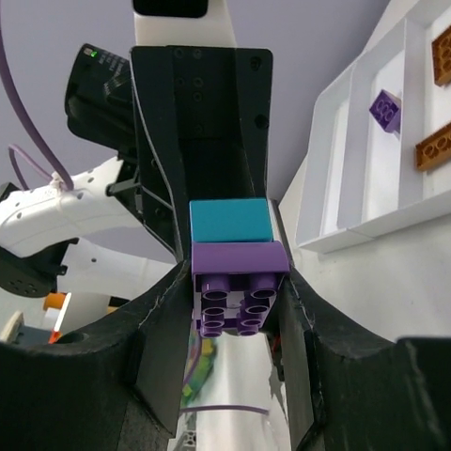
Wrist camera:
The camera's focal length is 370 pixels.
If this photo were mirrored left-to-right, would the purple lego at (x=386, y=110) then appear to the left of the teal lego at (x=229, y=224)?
yes
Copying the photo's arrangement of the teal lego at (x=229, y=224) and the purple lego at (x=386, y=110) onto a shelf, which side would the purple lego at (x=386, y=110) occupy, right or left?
right
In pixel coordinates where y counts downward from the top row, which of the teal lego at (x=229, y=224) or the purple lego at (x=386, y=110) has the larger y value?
the teal lego
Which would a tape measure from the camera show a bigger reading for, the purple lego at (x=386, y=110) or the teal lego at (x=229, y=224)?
the purple lego
